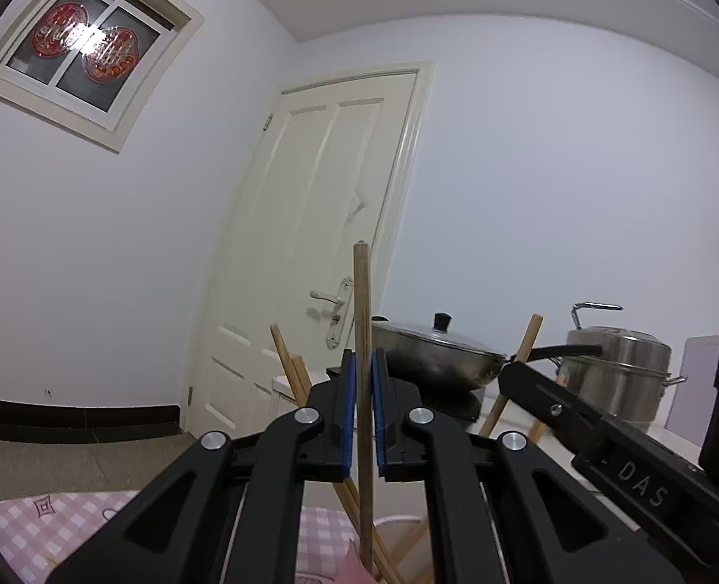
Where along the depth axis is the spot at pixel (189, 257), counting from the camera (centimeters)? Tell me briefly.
132.2 cm from the camera.

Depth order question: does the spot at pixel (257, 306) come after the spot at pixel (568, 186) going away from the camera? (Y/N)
Y

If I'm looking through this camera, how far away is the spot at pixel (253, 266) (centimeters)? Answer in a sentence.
The depth is 127.1 cm.

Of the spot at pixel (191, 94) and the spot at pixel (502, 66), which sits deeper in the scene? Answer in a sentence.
It would be the spot at pixel (191, 94).

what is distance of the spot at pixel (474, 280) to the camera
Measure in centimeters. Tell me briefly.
86.9 cm from the camera.

